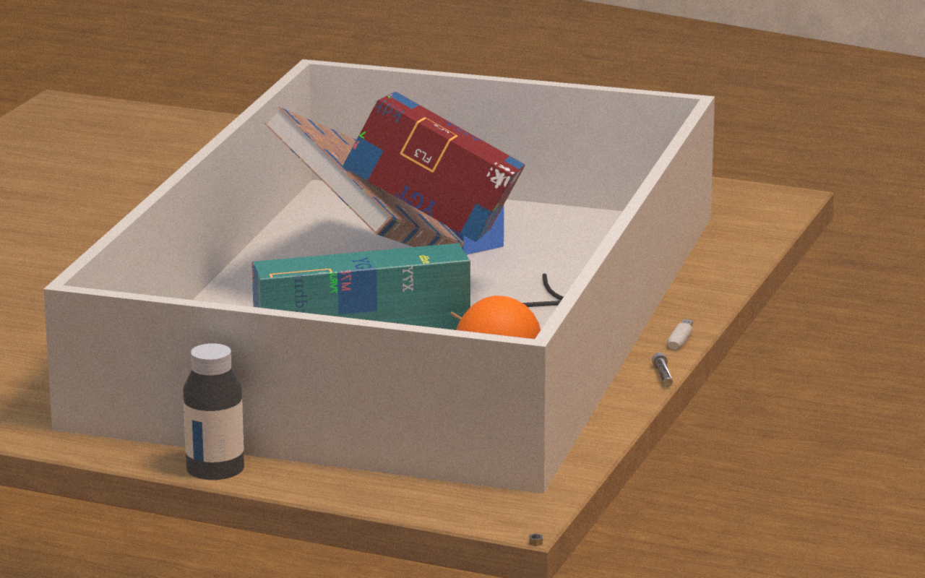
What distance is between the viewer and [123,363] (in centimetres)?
225.2

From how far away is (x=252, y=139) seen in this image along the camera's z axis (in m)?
2.636

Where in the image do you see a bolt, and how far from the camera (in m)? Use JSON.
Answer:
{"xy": [662, 368], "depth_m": 2.378}

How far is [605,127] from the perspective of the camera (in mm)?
2704

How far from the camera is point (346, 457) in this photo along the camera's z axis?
222.6 centimetres

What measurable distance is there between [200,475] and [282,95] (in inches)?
23.07

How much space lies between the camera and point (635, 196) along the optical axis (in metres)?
2.434

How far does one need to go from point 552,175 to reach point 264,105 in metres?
0.284

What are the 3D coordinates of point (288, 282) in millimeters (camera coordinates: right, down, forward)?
(-139, -5, 2338)

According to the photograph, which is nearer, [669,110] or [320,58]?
[669,110]

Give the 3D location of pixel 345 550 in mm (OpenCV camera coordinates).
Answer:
(-143, 319, 3557)

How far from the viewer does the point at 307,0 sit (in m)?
5.713

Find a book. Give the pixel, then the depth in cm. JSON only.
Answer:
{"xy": [355, 188], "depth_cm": 243.6}

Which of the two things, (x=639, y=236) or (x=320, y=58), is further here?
(x=320, y=58)

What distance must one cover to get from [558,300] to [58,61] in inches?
117.50

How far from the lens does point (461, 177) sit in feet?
7.986

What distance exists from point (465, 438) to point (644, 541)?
4.658 ft

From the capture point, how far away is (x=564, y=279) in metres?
2.573

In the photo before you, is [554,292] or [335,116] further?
[335,116]
